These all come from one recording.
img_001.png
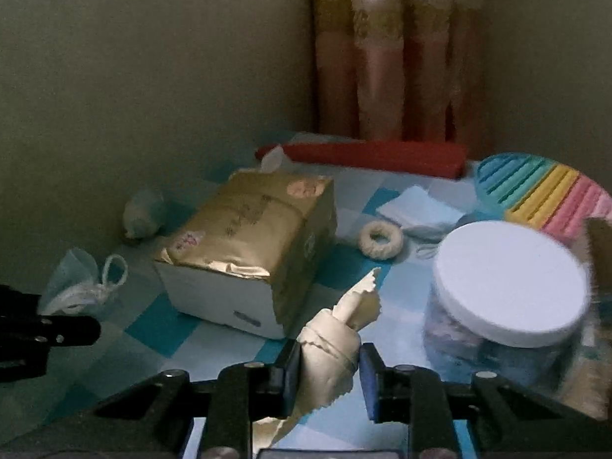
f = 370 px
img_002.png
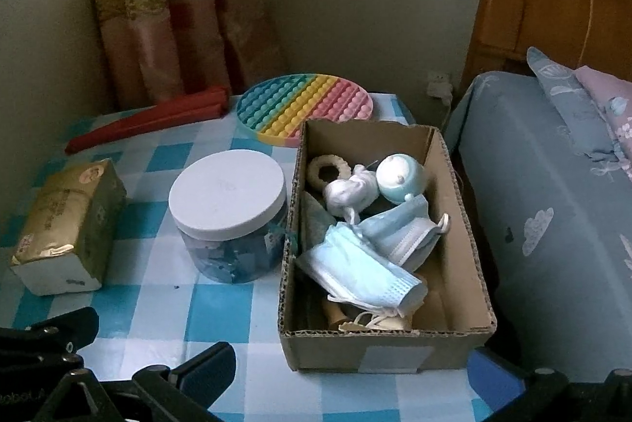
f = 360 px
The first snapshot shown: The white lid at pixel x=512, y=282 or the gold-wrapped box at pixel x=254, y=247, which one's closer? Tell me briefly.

Pretty sure it's the white lid.

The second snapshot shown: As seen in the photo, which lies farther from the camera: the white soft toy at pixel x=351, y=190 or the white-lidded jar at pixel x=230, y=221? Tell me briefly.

The white soft toy is the farther one.

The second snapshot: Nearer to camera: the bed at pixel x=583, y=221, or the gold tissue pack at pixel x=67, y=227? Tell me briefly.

The gold tissue pack, it seems.

